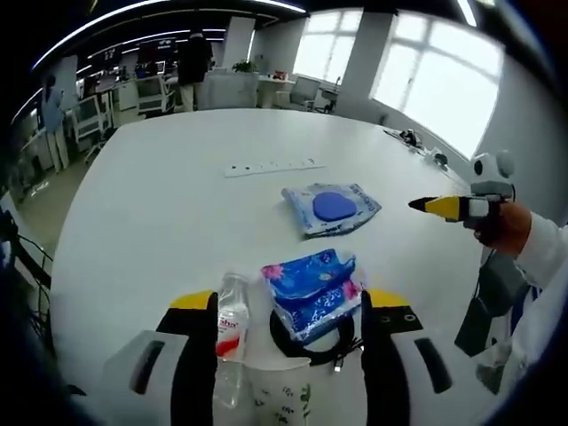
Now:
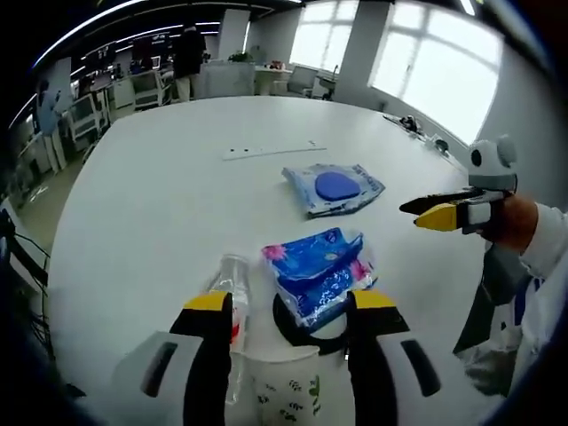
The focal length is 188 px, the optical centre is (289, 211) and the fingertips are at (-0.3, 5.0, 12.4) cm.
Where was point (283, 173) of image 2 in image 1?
[282, 193]
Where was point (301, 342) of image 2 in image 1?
[294, 354]
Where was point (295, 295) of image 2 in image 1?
[290, 312]
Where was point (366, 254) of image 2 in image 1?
[359, 274]
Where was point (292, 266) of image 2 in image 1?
[288, 285]
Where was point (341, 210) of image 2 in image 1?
[336, 231]
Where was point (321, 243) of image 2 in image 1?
[316, 264]
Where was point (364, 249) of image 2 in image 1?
[356, 271]
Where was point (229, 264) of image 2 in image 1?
[230, 282]
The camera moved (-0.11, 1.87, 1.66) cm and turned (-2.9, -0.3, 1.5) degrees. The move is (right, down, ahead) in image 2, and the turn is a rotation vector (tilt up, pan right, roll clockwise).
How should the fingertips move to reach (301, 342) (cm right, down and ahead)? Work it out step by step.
Match in image 1: (294, 354)
Lens distortion: too large to triangulate
Depth by eye ≈ 17.0 cm
Right of the camera ≈ 1.3 cm
Down from the camera ≈ 14.4 cm
Offset = (right, down, depth) − fingertips = (1.3, 14.4, 17.0) − (-0.3, 5.0, 12.4) = (1.6, 9.4, 4.6) cm
Between the fingers? no
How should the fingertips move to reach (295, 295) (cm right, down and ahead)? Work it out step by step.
Match in image 1: (290, 312)
Lens distortion: small
Without the rotation = (290, 312) rotated by (2.9, 0.3, -1.5) degrees = (293, 300)
Shift in y = 300 − 295 = 5 px, too small to triangulate
Depth by eye ≈ 18.6 cm
Right of the camera ≈ 0.6 cm
Down from the camera ≈ 8.9 cm
Offset = (right, down, depth) − fingertips = (0.6, 8.9, 18.6) − (-0.3, 5.0, 12.4) = (0.9, 3.9, 6.2) cm
Between the fingers? no
